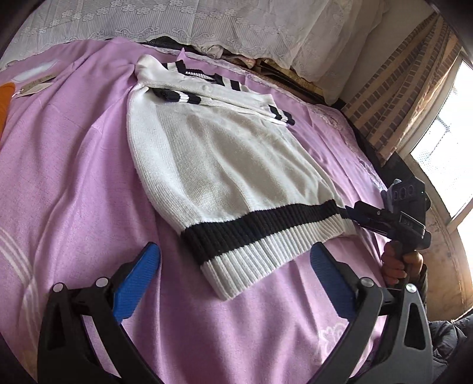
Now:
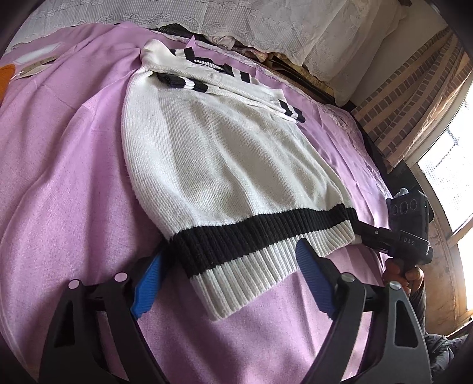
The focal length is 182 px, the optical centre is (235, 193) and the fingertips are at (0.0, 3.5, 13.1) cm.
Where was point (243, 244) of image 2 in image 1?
[244, 236]
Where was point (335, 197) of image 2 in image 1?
[326, 193]
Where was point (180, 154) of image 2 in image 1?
[181, 164]
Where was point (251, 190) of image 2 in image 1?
[247, 190]
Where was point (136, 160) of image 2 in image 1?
[147, 168]
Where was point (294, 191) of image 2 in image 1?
[286, 189]
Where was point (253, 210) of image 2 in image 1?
[250, 207]
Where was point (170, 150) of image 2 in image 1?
[173, 161]
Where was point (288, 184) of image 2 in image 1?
[280, 183]
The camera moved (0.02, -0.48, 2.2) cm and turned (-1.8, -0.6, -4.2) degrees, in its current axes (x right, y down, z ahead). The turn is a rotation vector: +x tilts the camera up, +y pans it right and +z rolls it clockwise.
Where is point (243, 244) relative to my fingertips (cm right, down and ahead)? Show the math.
Match in image 1: (244, 236)
Lens distortion: too large to triangulate
Depth by eye ~ 12.0 cm
Right of the camera = (x - centre x) * depth / focal length = (243 - 235) * 12.0 / 182 = 0.5 cm
Down from the camera = (y - centre y) * depth / focal length = (244 - 193) * 12.0 / 182 = 3.4 cm
Offset = (right, down, depth) - fingertips = (0.5, 3.4, 12.0) - (0.0, 3.5, 13.1) = (0.5, -0.1, -1.1) cm
Between the fingers? yes
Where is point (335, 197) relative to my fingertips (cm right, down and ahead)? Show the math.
Match in image 1: (326, 193)
Lens distortion: too large to triangulate
Depth by eye ~ 22.0 cm
Right of the camera ~ 13.5 cm
Down from the camera ~ 0.5 cm
Offset = (right, down, depth) - fingertips = (13.5, 0.5, 22.0) - (0.0, 3.5, 13.1) = (13.5, -3.0, 8.9) cm
Between the fingers? no
